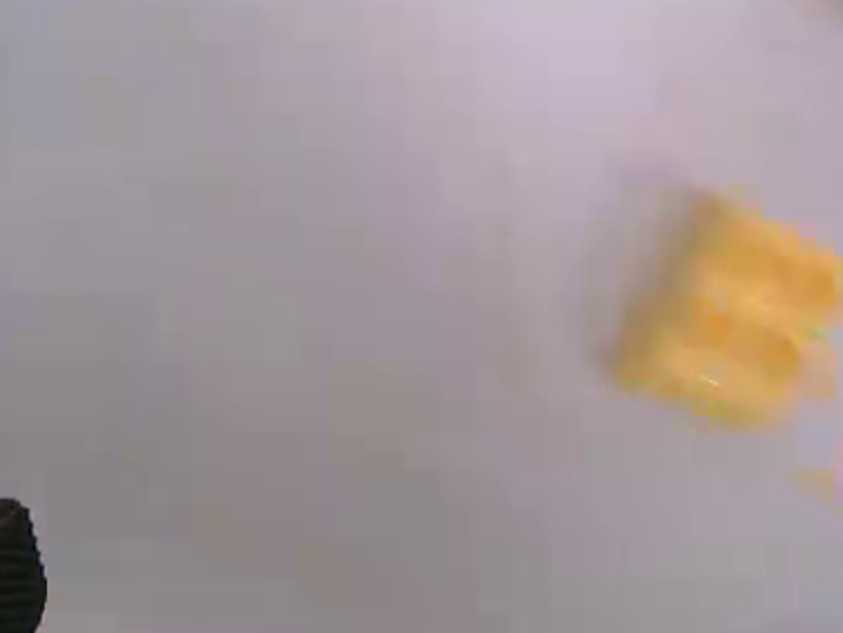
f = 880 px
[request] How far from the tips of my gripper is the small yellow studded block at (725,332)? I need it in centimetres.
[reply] 10.8 cm
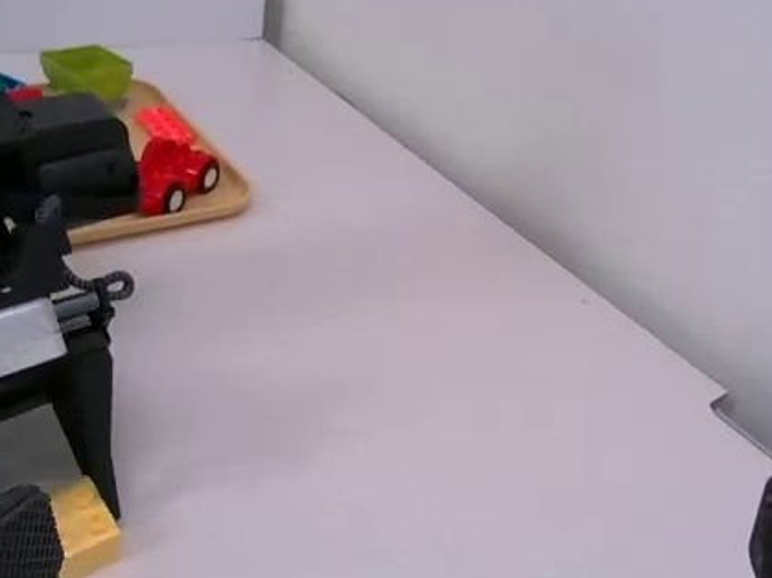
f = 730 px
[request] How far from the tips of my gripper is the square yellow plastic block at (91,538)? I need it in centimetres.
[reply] 28.0 cm
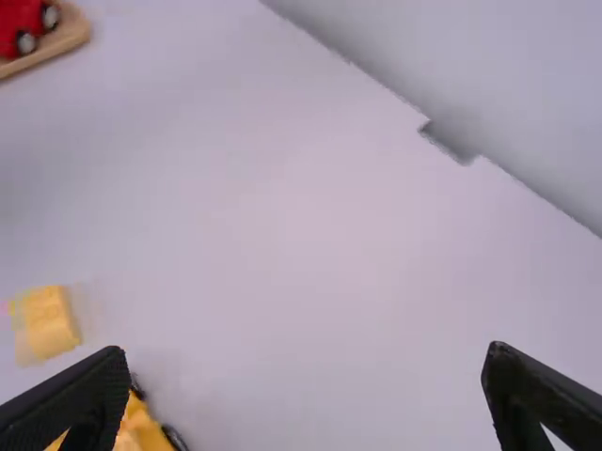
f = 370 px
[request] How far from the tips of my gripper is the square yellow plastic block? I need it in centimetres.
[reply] 23.9 cm
